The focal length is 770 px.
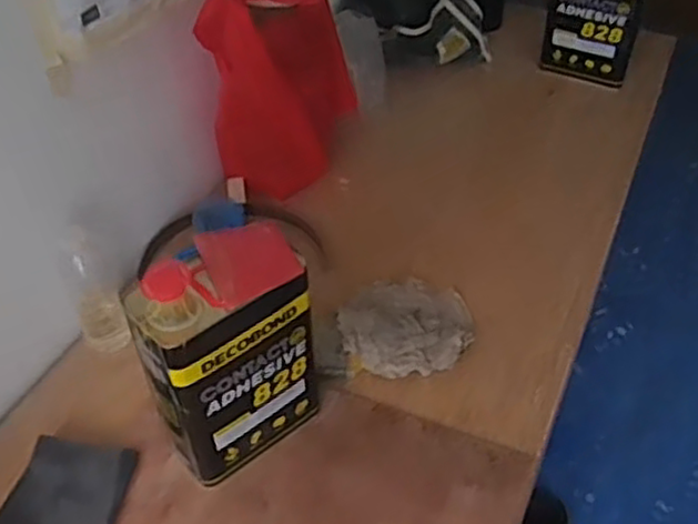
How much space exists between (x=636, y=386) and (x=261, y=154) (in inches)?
38.63

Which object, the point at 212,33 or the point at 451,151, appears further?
the point at 451,151

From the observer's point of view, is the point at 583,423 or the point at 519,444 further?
the point at 583,423

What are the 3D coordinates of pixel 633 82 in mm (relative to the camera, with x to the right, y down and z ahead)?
(540, -339, 1436)

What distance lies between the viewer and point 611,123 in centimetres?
136.1

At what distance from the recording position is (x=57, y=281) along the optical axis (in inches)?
37.20

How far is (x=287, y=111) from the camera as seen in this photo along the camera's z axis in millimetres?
1085

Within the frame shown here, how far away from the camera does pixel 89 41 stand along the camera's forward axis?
872mm

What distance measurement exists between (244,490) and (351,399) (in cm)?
16.5

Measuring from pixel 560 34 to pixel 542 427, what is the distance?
0.828 metres

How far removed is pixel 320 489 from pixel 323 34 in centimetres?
65.4

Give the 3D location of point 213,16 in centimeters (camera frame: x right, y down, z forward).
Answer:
(-15.7, -28.8, 93.5)

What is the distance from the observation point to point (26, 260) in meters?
0.918

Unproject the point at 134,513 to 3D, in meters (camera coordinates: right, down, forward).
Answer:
(-0.226, 0.268, 0.842)

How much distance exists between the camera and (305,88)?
3.818ft

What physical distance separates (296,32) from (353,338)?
0.440 metres

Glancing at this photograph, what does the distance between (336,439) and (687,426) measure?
1.007 meters

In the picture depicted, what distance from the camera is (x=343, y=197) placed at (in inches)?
49.15

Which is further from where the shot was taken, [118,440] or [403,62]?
[403,62]

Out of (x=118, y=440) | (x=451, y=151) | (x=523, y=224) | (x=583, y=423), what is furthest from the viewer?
(x=583, y=423)

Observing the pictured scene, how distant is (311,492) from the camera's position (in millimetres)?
852

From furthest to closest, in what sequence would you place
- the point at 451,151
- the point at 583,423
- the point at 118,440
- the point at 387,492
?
the point at 583,423, the point at 451,151, the point at 118,440, the point at 387,492

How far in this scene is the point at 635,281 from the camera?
190.4cm
